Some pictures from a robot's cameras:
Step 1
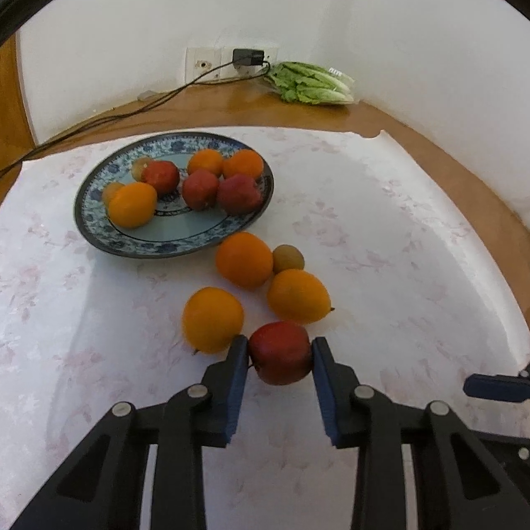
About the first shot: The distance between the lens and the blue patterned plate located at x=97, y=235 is 150mm.
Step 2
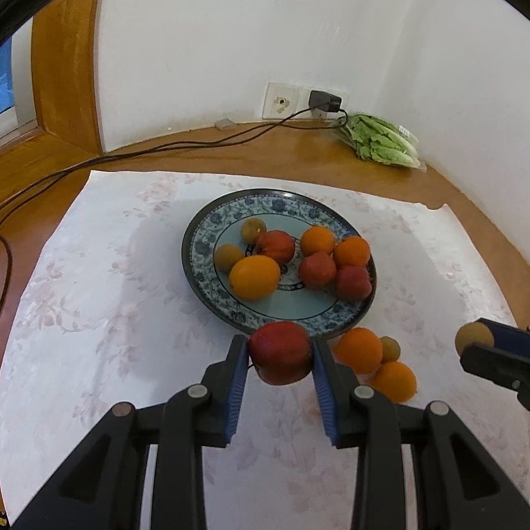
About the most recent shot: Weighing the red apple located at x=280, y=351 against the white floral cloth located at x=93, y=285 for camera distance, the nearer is the red apple.
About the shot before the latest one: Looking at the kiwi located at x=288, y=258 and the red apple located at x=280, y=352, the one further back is the kiwi.
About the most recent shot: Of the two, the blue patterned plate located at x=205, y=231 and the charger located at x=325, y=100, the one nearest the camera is the blue patterned plate.
